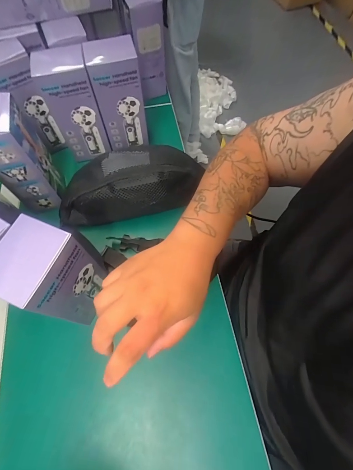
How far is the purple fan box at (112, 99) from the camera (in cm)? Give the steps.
Endpoints: (106, 38), (128, 146)
Real size ≈ 20.7 cm
Size in the image = √((128 − 106)² + (146 − 38)²) = 110 px
Focal length ≈ 250 px
Distance from the camera = focal length × real size ÷ size in the image = 250 × 20.7 ÷ 110 = 47.0 cm
